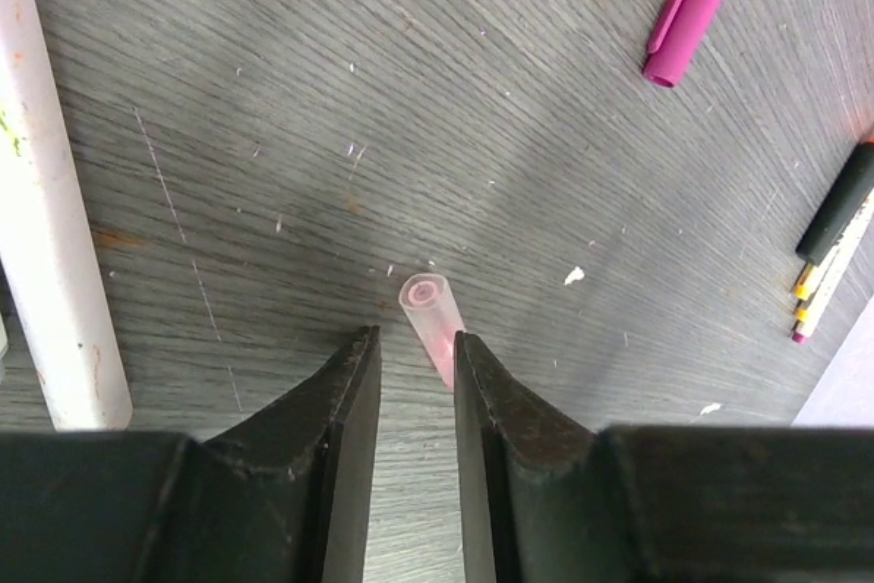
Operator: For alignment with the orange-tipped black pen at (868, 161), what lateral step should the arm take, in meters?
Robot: right: 0.258m
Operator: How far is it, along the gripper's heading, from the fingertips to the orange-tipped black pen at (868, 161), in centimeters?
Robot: 17.9cm
